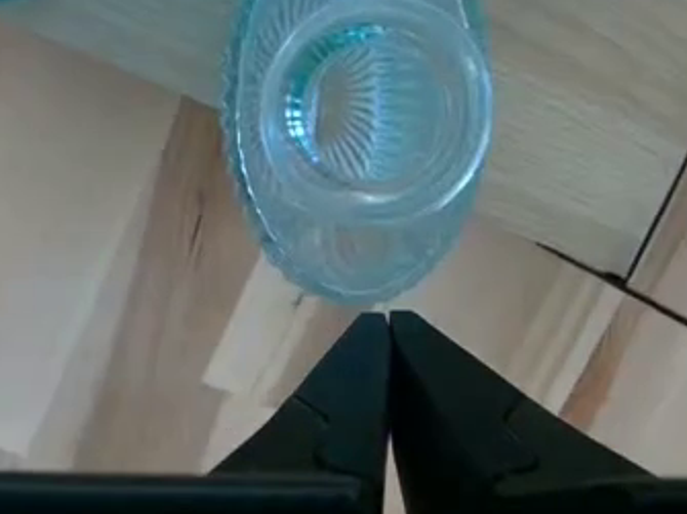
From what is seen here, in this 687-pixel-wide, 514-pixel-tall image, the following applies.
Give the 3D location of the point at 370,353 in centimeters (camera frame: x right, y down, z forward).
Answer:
(0.3, 1.2, 8.7)

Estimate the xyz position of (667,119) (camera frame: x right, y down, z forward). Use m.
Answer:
(0.092, -0.039, 0.189)

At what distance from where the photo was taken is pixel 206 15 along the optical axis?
16.1cm

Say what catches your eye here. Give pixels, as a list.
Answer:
- clear ribbed vase [359, 113]

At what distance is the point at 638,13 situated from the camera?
0.179 metres

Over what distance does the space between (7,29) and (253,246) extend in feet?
0.329

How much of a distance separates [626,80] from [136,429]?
194mm

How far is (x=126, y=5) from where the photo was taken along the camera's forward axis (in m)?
0.157

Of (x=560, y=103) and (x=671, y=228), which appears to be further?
(x=671, y=228)

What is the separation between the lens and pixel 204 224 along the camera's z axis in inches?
8.63

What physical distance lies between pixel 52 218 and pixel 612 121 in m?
0.172

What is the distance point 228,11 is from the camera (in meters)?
0.162

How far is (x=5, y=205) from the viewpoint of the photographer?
0.207 m

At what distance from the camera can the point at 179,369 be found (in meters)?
0.231

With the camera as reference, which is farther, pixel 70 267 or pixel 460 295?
pixel 460 295

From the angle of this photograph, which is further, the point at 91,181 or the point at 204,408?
the point at 204,408

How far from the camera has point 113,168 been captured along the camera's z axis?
0.687 feet

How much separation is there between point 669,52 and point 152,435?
206 mm
